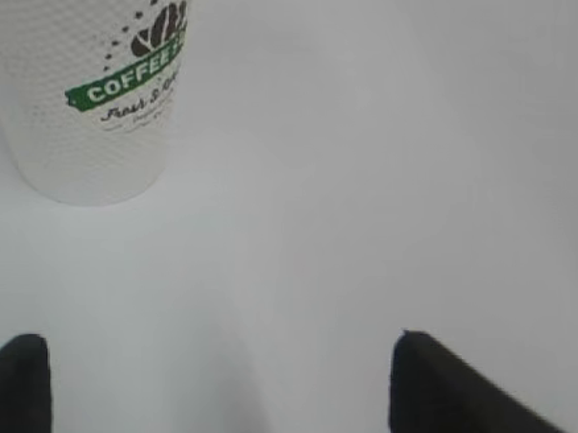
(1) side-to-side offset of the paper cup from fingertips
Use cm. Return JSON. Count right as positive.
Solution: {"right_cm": -3.6}
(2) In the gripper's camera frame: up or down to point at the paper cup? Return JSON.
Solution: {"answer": "up"}
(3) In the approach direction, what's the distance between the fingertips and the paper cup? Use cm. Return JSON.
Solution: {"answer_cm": 6.6}
